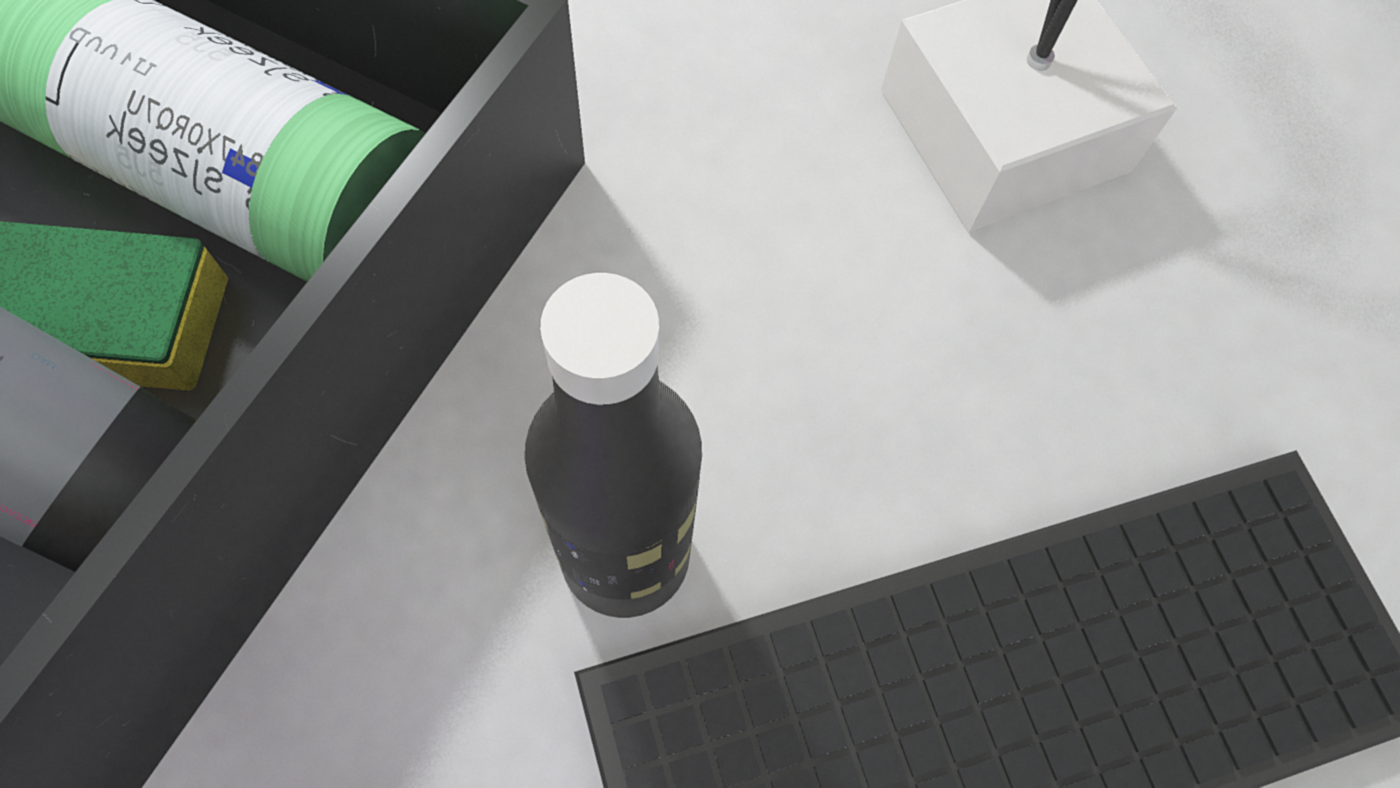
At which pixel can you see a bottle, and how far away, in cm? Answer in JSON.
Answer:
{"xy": [613, 450], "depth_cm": 30.1}

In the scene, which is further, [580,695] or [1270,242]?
[1270,242]

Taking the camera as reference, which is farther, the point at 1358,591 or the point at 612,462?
the point at 1358,591

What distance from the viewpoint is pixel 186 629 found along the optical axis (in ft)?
1.308

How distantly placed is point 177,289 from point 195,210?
3.7 centimetres

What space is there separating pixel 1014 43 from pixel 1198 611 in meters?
0.292

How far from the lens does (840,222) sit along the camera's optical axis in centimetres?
54.8

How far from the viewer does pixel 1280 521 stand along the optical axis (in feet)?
1.553

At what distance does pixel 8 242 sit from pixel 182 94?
115 mm

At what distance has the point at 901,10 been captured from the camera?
609 mm

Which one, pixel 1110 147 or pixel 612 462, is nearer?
pixel 612 462

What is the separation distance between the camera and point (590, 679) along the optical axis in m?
0.436

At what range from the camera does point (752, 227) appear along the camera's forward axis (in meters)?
0.545

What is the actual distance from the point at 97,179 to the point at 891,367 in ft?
1.393

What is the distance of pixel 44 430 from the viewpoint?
38.3cm

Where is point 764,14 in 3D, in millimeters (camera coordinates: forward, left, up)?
(603, -38, 224)

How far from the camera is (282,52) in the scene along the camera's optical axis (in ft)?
1.884

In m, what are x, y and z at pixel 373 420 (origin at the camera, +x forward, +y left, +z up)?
(0.464, 0.148, -0.012)
